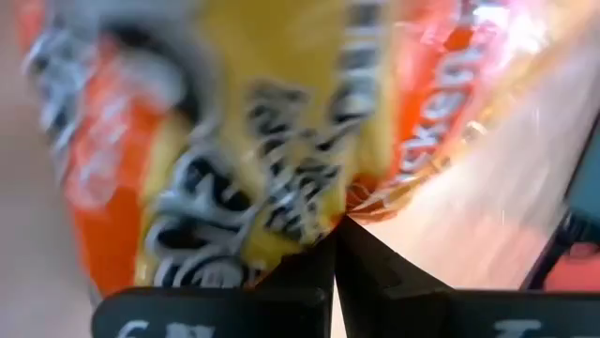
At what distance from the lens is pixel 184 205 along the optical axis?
68mm

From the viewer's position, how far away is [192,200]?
0.224ft

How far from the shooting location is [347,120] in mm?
79

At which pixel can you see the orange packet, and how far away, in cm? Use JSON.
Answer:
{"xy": [330, 208], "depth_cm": 8.7}

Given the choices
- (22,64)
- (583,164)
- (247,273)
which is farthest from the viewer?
(583,164)

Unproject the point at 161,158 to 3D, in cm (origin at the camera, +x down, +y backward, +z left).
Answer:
(-0.3, -6.4, 3.0)

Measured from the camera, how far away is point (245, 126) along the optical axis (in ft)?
0.221

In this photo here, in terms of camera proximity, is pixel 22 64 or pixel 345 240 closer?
pixel 22 64

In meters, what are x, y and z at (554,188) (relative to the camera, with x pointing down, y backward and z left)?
(0.021, -0.400, -0.336)

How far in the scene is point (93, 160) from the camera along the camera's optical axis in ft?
0.207

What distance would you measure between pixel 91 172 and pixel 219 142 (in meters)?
0.028

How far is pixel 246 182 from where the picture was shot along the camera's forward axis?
0.232 ft

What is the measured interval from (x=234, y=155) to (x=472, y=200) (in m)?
0.214

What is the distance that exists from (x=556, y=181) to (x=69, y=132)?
509 mm

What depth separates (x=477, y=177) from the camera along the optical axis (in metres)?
0.218

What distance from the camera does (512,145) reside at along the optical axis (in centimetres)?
24.5

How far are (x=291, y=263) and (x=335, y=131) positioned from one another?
3.4 cm
